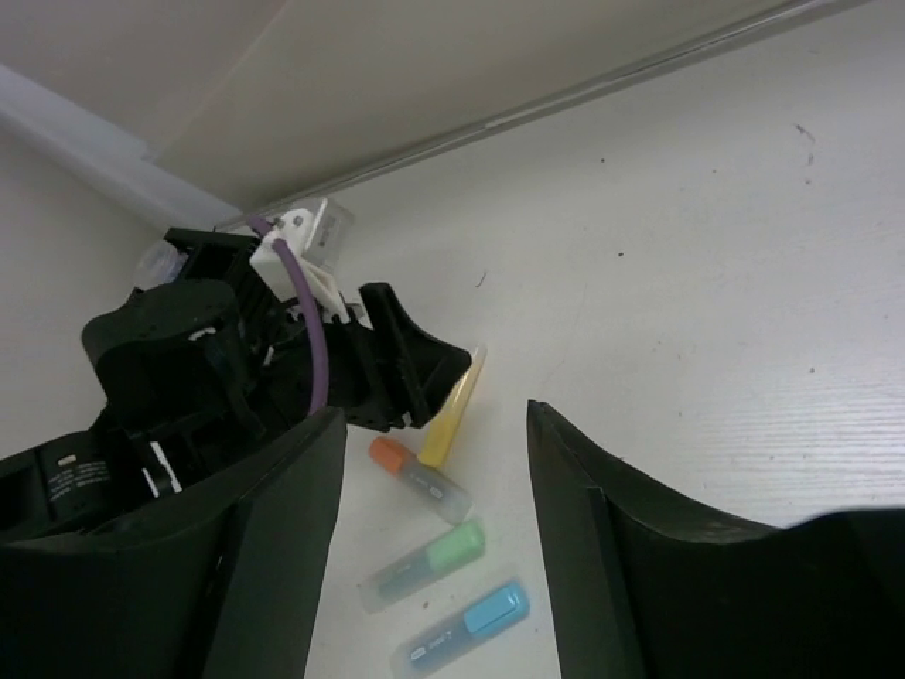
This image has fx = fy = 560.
Operator: What left-right shift would put the TCP in line with the blue highlighter near x=504, y=607 (cm)? Roughly is fine. Don't use digits.
Robot: four centimetres right
Operator: what's the forward distance to the blue highlighter near x=504, y=607 from the fingertips along the gripper's pointing direction
Answer in cm. Roughly is fine. Don't use digits.
Robot: three centimetres
Operator: What is the fingertip distance to the green highlighter near x=457, y=548 (cm)? Roughly is fine. Don't use digits.
Robot: thirty-one centimetres
